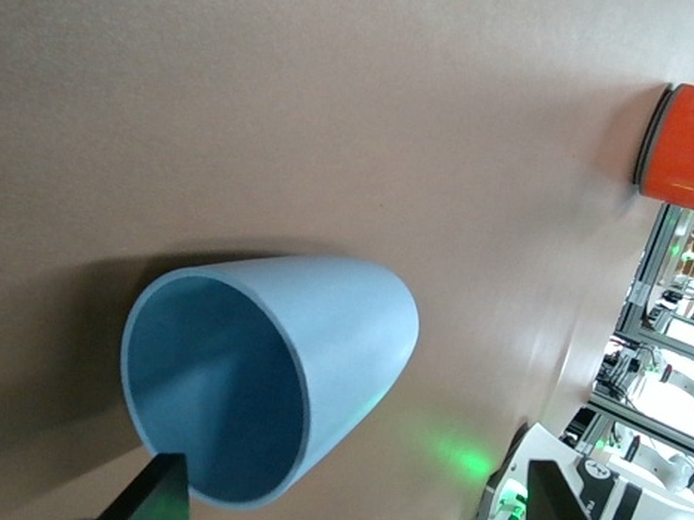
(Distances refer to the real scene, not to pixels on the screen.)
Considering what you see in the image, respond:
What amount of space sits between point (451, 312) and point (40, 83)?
1.111 feet

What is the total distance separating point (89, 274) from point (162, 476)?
71mm

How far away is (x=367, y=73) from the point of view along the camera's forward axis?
257mm

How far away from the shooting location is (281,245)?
251 millimetres

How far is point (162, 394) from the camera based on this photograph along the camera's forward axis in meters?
0.207

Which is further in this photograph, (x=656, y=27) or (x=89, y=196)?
(x=656, y=27)

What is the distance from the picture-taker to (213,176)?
0.208m

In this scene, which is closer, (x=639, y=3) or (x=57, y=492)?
(x=57, y=492)

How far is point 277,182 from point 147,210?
2.31 inches

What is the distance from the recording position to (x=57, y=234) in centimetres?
16.9

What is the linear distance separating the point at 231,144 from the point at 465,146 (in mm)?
195

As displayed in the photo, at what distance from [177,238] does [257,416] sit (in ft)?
0.246

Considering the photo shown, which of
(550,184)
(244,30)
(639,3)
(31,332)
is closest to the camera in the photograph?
(31,332)

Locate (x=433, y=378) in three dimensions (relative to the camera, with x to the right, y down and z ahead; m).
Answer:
(0.070, 0.095, 0.458)

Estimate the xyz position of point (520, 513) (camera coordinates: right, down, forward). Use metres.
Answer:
(0.252, 0.368, 0.807)

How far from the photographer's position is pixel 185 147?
19.4 centimetres

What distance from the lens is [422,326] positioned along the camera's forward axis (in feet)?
1.327

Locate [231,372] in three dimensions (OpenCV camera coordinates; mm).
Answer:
(-46, 45, 231)

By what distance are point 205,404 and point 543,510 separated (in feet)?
0.436

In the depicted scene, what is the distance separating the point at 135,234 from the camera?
7.48 inches

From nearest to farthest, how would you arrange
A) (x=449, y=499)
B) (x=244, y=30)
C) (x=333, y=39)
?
(x=244, y=30) → (x=333, y=39) → (x=449, y=499)

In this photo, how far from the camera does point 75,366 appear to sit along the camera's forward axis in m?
0.188

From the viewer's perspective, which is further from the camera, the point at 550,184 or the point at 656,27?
the point at 656,27
